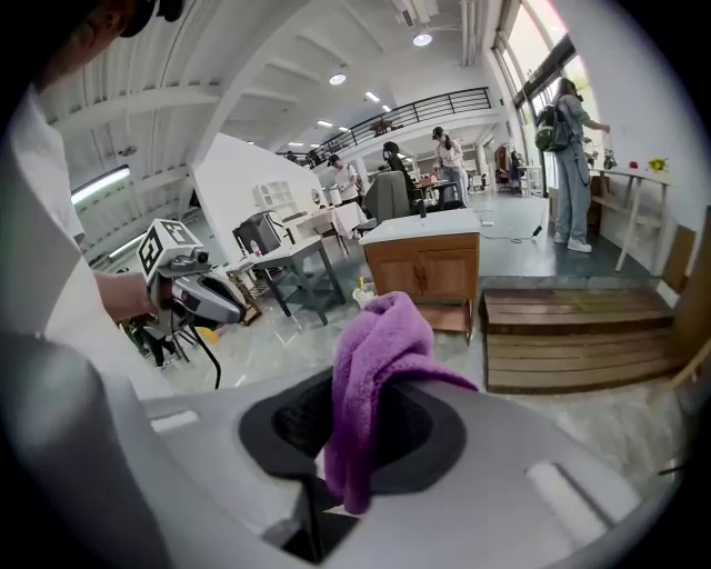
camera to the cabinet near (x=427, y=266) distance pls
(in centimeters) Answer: 83.4
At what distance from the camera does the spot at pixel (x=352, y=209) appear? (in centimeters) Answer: 249.8
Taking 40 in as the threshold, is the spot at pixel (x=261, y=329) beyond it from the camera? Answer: Yes
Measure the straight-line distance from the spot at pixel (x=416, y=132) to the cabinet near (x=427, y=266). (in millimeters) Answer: 6694
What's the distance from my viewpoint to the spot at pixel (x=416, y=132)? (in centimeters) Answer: 458.3
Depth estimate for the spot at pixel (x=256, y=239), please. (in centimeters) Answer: 261.9
